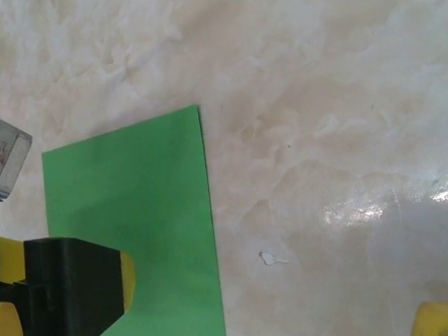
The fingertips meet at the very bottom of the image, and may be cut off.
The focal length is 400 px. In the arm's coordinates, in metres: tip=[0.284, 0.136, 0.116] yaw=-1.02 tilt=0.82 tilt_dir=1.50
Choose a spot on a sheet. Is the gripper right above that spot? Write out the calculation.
Sheet: pixel (144, 218)
Spot straight below the gripper: (377, 250)
Gap right in the image ≈ -0.154 m
Gap up in the image ≈ 0.002 m
Image right, in the arm's axes = (cos(yaw), sin(yaw)) = (cos(-1.02), sin(-1.02)) = (0.523, -0.852)
Image up, in the arm's axes = (-sin(yaw), cos(yaw)) = (0.852, 0.523)
Move = gap right · image right + gap up · image up = -0.154 · (0.523, -0.852) + 0.002 · (0.852, 0.523) = (-0.079, 0.132) m
Target = tip + move = (0.284, 0.136) + (-0.079, 0.132) = (0.205, 0.268) m
Length of the move = √((-0.079)² + 0.132²) = 0.154 m
Lined up (within 0.02 m)? 0.154 ≥ 0.02, so no
